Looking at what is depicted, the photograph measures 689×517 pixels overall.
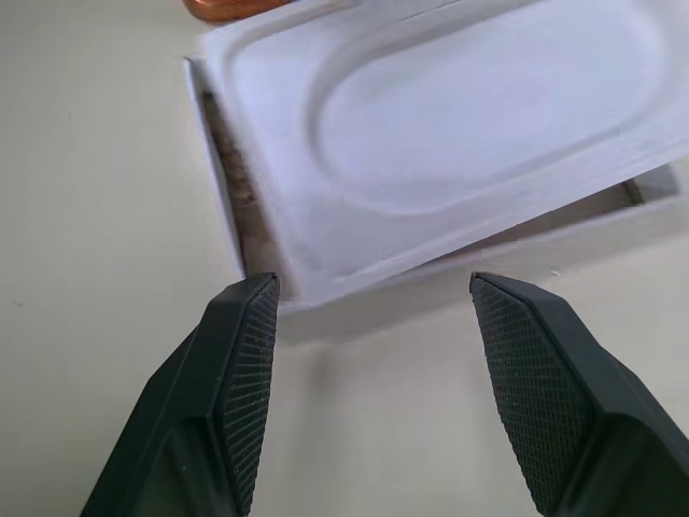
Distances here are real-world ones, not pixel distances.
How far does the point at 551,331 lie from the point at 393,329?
0.225 feet

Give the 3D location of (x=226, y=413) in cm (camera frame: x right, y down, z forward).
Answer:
(-1.6, 2.2, 6.0)

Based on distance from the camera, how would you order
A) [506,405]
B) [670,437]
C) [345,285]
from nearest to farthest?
[670,437] < [506,405] < [345,285]

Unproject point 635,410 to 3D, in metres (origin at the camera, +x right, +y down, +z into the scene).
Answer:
(0.040, 0.021, 0.056)

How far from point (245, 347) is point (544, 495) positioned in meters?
0.054

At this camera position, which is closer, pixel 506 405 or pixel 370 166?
pixel 506 405

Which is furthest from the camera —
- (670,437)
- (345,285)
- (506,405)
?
(345,285)

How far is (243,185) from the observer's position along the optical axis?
139 mm

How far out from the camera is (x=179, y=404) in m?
0.059

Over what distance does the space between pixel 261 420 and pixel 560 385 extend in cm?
5.1

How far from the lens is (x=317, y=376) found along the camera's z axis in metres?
0.133

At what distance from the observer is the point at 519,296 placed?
7.8cm

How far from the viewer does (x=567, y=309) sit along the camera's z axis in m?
0.073

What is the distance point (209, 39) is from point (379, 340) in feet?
0.389

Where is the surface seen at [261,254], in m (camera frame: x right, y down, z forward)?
(-0.025, -0.001, 0.135)

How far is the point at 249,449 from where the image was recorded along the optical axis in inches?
2.79

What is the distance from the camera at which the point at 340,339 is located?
0.443 ft

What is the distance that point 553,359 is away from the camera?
0.213 feet

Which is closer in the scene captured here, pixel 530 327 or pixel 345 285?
pixel 530 327

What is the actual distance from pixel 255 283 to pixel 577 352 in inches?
2.31

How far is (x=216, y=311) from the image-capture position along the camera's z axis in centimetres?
7.4

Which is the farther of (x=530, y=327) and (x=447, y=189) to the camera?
(x=447, y=189)

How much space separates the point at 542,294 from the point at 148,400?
0.069m
